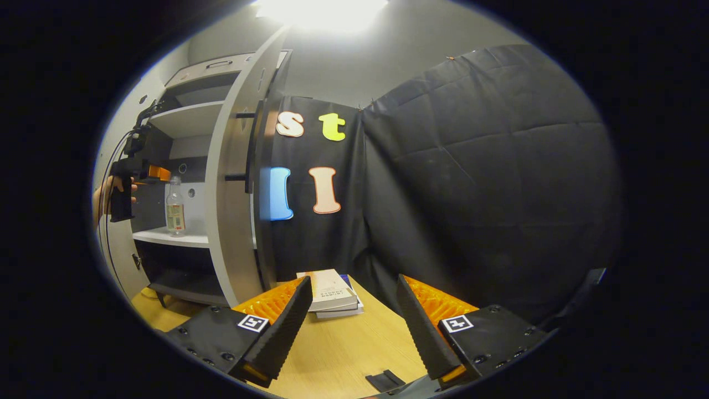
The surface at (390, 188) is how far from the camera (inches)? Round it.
Roughly 37 inches
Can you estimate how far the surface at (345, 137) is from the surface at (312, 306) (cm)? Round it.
Roughly 112 centimeters
